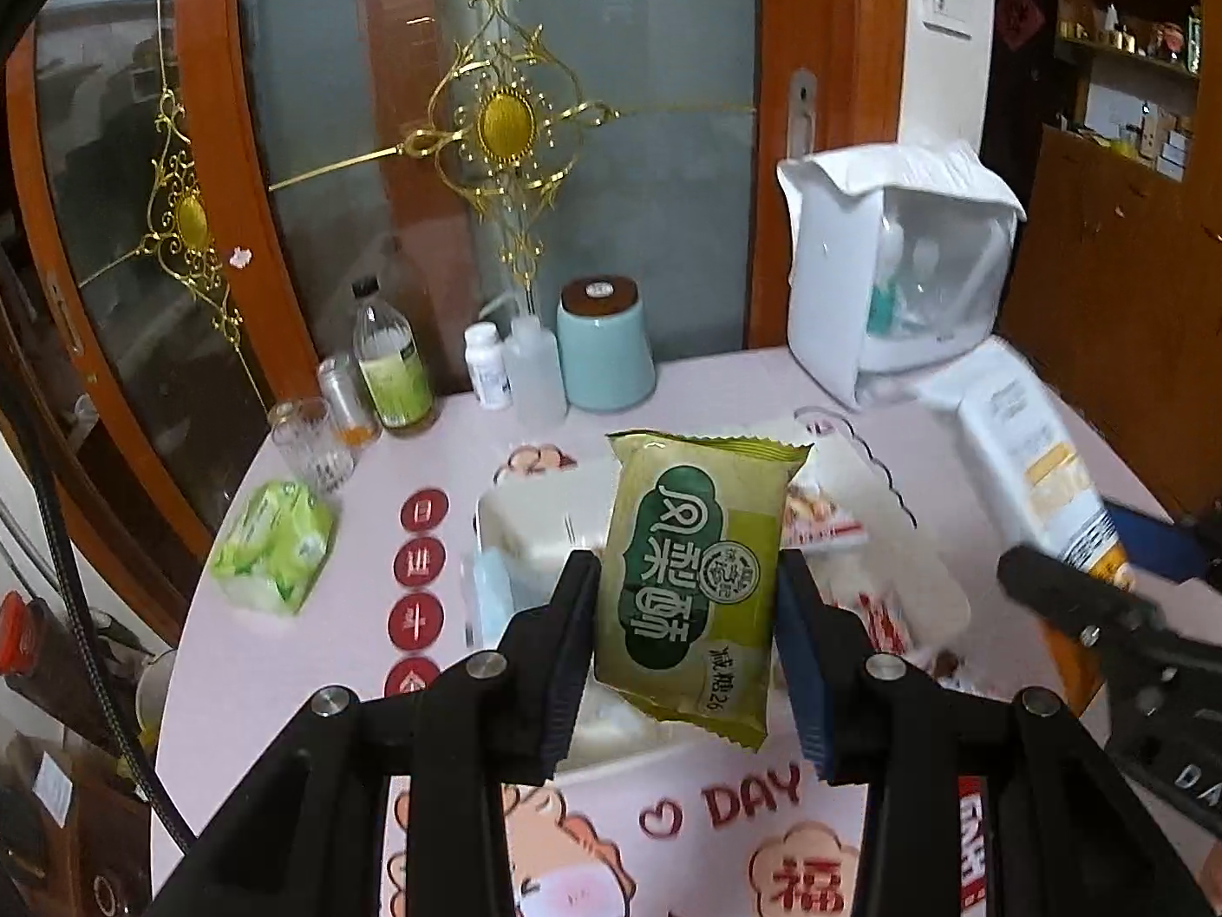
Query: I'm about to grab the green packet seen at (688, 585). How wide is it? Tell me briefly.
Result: Approximately 3 centimetres.
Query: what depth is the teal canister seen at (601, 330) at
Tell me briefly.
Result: 56 centimetres.
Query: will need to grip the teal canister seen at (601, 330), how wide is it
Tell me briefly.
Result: Looks like 10 centimetres.
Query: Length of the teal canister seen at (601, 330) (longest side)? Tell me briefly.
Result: It's about 16 centimetres long.
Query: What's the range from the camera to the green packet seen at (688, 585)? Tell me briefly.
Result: Around 10 centimetres.
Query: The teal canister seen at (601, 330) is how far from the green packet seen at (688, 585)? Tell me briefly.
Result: Somewhere around 48 centimetres.
